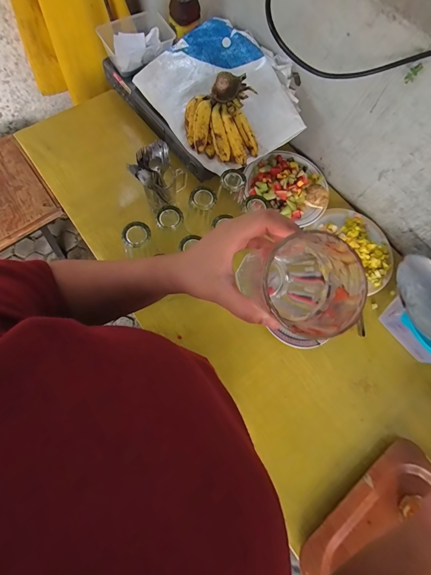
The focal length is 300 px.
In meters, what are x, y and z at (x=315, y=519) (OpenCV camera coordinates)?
(0.175, 0.403, 0.639)

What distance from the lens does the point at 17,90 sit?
0.963 meters

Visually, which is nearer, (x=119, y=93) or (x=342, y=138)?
(x=342, y=138)

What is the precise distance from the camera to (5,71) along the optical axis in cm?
87.7

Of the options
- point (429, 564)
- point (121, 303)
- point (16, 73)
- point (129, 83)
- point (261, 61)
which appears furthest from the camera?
point (16, 73)

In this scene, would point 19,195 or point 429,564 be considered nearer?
point 429,564

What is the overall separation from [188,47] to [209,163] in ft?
0.966

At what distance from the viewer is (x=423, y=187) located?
0.611m

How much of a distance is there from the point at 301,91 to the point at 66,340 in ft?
2.439

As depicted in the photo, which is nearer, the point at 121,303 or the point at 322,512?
the point at 121,303

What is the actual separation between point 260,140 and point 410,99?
0.982 ft

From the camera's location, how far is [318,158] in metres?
0.773

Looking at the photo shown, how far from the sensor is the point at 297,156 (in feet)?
2.570

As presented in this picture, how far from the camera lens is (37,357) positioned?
209 millimetres

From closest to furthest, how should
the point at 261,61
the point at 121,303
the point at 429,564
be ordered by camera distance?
the point at 429,564
the point at 121,303
the point at 261,61

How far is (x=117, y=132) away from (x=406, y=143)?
68.4cm

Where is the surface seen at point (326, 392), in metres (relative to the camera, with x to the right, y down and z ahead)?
(0.226, 0.205, 0.686)

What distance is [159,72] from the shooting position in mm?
648

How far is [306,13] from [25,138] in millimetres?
733

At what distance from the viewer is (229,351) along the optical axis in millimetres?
673

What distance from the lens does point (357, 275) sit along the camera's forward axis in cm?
24.3

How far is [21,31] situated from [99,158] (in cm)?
51.9

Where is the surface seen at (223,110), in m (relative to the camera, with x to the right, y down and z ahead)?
(0.018, -0.398, 0.615)
